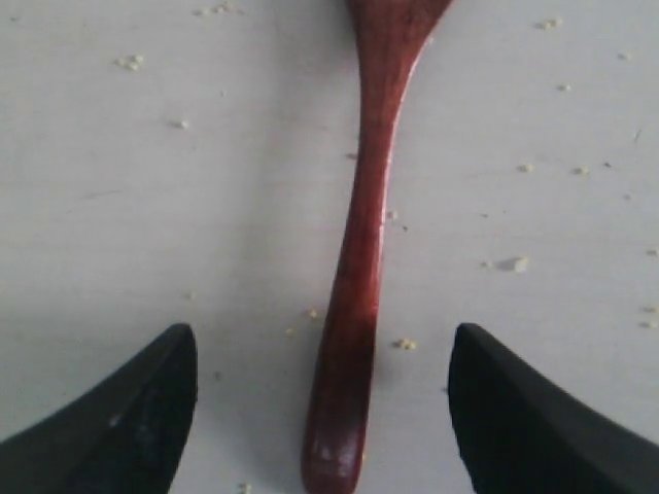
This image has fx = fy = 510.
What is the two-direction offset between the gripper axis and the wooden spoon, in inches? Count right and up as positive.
(0.6, 2.9)

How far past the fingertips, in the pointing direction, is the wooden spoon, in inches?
1.1

